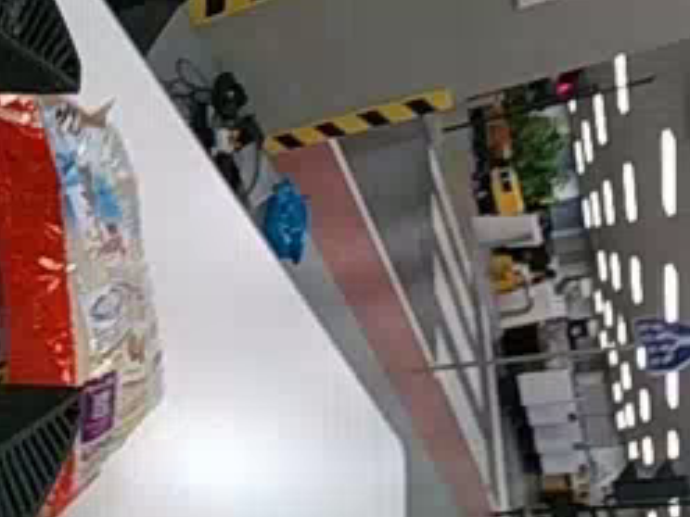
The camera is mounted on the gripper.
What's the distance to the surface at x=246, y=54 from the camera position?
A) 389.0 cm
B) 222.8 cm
B
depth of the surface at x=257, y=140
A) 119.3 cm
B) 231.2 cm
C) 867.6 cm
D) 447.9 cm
B
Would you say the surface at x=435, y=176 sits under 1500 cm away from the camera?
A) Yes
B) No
A
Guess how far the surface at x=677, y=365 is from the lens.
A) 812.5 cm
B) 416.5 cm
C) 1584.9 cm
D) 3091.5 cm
B
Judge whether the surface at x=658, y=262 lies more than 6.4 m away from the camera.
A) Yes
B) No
A
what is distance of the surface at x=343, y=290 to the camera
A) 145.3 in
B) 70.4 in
A
